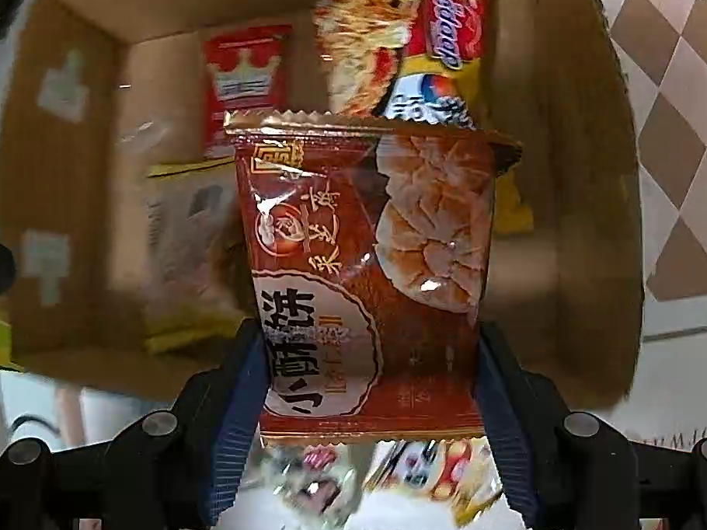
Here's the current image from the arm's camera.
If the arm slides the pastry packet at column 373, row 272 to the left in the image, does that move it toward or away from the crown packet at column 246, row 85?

toward

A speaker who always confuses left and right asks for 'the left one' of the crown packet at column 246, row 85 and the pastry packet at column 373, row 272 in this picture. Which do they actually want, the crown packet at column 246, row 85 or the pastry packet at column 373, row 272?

the pastry packet

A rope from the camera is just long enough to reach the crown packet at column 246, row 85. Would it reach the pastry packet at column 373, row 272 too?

yes

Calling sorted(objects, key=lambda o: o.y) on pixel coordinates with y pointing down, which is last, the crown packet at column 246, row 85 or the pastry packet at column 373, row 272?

the pastry packet

